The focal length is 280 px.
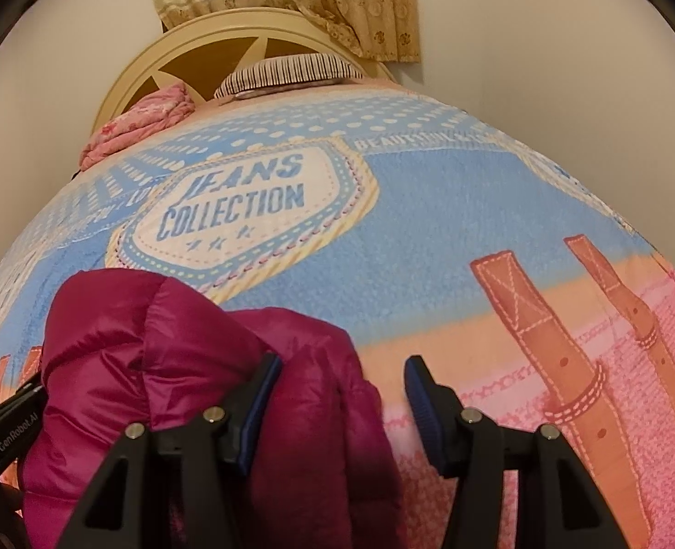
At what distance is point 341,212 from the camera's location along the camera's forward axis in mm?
262

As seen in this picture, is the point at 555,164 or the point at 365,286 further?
the point at 555,164

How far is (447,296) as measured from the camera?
0.594 ft

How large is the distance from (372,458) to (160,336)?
9.3 cm

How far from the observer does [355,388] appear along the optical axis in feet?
0.342

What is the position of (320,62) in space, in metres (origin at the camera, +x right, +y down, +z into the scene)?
(-0.075, -0.934, 0.978)

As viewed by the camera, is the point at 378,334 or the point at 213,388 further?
the point at 378,334

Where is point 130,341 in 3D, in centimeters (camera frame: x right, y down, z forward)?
(-8.7, 2.6, 9.2)

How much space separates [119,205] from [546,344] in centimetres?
57.2

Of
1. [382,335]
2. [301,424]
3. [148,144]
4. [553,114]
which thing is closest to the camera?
[301,424]

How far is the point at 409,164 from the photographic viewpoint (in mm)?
333

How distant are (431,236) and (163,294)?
20.1cm

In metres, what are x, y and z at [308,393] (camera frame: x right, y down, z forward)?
(-0.010, 0.039, 0.087)

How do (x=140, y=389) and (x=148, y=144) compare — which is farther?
(x=148, y=144)

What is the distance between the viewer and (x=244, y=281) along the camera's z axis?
8.15 inches

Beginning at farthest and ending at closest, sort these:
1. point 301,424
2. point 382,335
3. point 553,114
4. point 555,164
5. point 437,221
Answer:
point 553,114, point 555,164, point 437,221, point 382,335, point 301,424

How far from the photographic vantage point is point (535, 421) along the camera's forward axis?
0.109 meters

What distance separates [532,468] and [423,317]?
124 mm

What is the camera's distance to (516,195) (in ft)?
0.897

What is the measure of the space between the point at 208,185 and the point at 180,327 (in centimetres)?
30.0

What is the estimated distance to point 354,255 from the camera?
21.7 cm

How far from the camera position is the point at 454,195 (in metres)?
0.273

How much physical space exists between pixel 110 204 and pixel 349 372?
20.96 inches
